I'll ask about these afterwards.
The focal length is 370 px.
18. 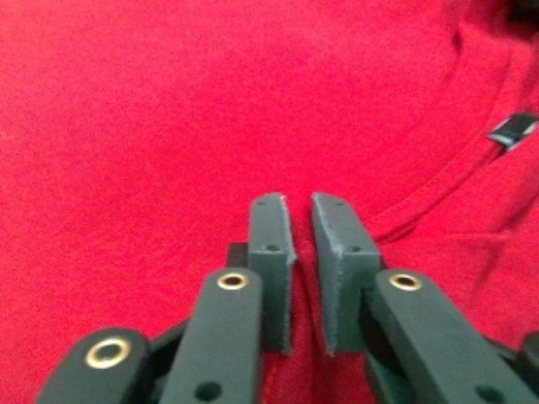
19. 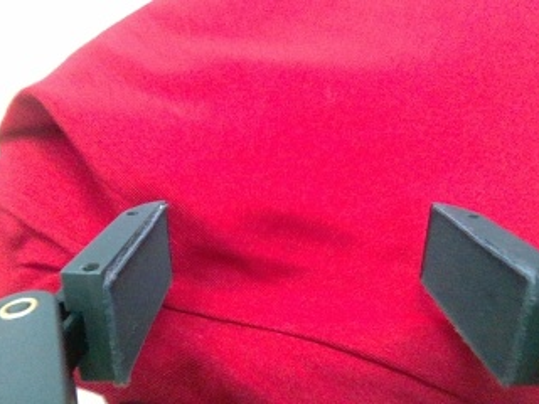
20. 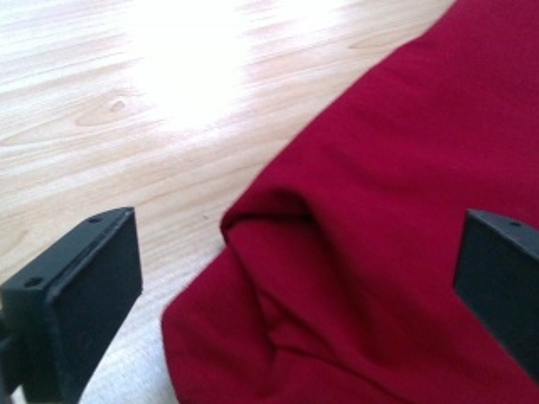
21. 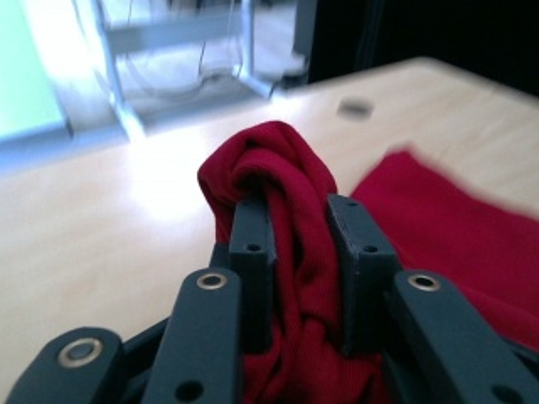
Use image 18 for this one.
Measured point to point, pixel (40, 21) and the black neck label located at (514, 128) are 229 mm apart.
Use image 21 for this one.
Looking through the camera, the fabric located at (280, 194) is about 102 mm away.
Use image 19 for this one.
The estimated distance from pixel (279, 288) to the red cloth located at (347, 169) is 50 mm.
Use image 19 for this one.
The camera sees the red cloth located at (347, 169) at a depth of 131 mm.
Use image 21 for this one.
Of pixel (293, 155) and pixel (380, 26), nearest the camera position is pixel (293, 155).
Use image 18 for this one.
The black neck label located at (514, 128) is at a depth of 123 mm.
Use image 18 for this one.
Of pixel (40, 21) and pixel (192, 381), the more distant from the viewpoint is pixel (40, 21).
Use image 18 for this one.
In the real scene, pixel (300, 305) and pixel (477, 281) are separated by 47 mm, point to point.
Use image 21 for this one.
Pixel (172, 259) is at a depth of 301 mm.
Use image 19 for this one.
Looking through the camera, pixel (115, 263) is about 71 mm away.
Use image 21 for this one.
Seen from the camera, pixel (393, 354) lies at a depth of 76 mm.
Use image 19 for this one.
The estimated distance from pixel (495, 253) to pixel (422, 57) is 114 mm.
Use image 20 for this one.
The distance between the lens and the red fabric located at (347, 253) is 134 mm.
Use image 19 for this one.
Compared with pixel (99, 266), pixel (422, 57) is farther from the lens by 92 mm.
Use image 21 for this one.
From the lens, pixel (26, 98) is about 1544 mm away.
